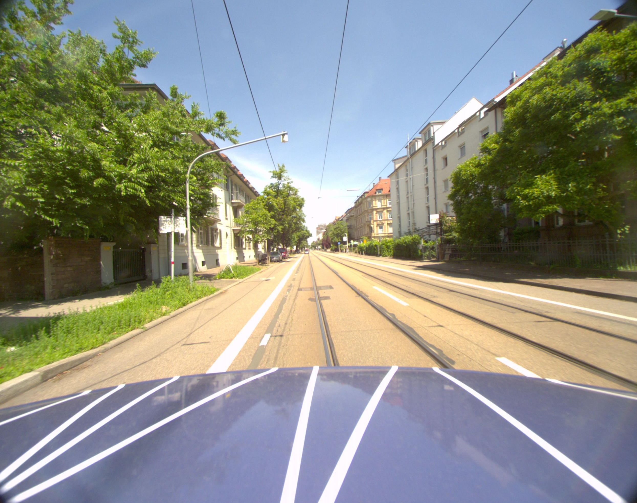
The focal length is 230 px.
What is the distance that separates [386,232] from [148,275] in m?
58.5

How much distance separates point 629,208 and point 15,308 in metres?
25.2

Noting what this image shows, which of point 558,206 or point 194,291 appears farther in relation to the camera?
point 558,206

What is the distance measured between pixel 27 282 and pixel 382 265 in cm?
1876

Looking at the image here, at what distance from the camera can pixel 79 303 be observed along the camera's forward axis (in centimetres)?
797

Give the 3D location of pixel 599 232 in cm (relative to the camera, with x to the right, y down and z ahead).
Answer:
(1470, -98, 1230)

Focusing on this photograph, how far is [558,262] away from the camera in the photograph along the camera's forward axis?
38.8 ft

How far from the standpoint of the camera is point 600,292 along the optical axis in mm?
7004

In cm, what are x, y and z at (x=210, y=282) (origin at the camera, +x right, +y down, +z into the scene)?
(-610, 175, 1308)

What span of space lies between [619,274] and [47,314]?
61.9ft

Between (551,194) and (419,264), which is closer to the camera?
(551,194)

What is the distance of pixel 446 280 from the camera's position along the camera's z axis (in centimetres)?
1074

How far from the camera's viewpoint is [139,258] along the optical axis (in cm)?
1333

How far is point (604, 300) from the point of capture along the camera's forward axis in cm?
662

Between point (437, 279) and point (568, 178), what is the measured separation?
5776 mm

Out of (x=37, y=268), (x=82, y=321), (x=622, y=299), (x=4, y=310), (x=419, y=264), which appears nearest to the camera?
(x=82, y=321)

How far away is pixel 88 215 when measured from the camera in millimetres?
7516

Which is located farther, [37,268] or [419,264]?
[419,264]

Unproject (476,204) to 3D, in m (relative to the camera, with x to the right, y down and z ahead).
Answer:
(8.57, -2.56, 12.69)

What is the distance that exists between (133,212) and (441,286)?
41.3ft

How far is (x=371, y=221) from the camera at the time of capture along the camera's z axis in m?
64.8

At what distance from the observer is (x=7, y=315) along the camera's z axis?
21.8ft

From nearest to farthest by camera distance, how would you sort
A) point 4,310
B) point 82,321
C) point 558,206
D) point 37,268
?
point 82,321 → point 4,310 → point 37,268 → point 558,206
